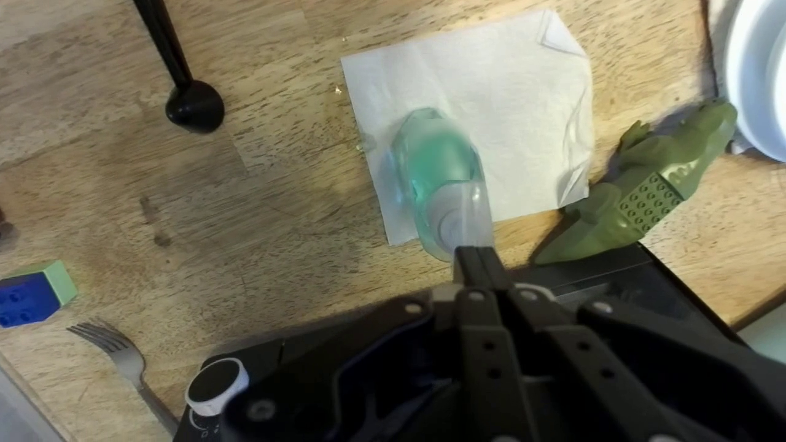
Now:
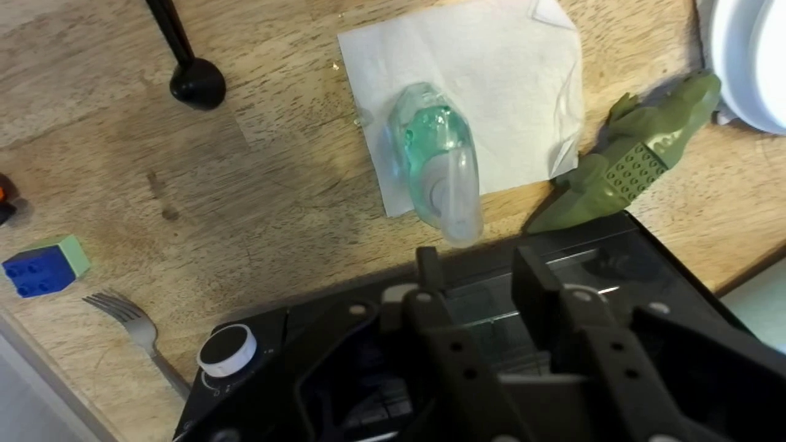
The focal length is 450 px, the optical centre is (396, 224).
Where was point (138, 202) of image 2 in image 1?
[129, 227]
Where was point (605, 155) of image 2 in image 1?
[617, 184]
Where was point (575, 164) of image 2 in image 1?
[585, 194]
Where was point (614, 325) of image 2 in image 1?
on the gripper
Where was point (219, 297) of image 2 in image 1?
[211, 327]
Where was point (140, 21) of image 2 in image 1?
[138, 42]
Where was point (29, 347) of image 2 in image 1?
[9, 378]
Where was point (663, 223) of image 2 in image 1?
[676, 254]
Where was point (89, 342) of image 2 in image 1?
[73, 374]
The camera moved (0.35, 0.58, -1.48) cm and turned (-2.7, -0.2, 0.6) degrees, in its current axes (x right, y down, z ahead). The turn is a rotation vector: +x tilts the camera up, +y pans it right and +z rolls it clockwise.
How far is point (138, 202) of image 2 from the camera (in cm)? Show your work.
Same point in image 1: (129, 227)
Lens distortion: small
Corrected for the turn = (129, 227) rotated by (2.7, 0.2, -0.6) degrees = (131, 209)
Parallax in x = 131 - 138 = -7 px, too small to triangulate
Depth by eye ≈ 36.6 cm
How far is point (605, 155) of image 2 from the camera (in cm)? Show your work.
Same point in image 1: (617, 184)
Lens distortion: small
Corrected for the turn = (617, 184) rotated by (2.7, 0.2, -0.6) degrees = (620, 160)
Parallax in x = 620 - 605 = 15 px
Pixels from centre = 620 - 396 = 224 px
Depth = (focal length · move right - pixels from centre · move ahead) / parallax = (450 · 0.35 - 224 · (-1.48)) / 15 = (157.5 - (-331.52)) / 15 = 489.02 / 15 = 32.6 cm
